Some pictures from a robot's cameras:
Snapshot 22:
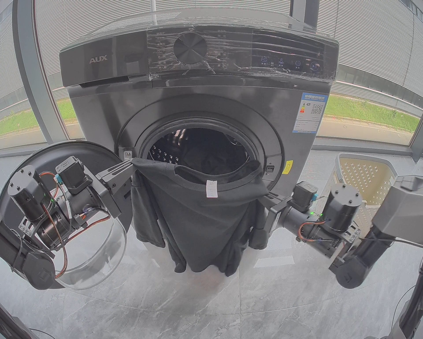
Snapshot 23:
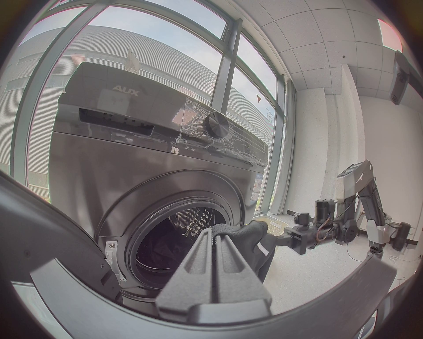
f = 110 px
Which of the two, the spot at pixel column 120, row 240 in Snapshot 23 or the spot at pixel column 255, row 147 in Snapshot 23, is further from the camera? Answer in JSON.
{"result": "spot at pixel column 255, row 147 in Snapshot 23"}
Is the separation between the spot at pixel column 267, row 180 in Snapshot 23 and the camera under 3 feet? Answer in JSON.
{"result": false}
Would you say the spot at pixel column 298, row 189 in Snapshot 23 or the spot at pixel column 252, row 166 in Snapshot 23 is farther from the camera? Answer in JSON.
{"result": "spot at pixel column 298, row 189 in Snapshot 23"}
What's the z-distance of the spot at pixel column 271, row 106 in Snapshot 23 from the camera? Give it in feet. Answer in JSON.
{"result_ft": 5.8}
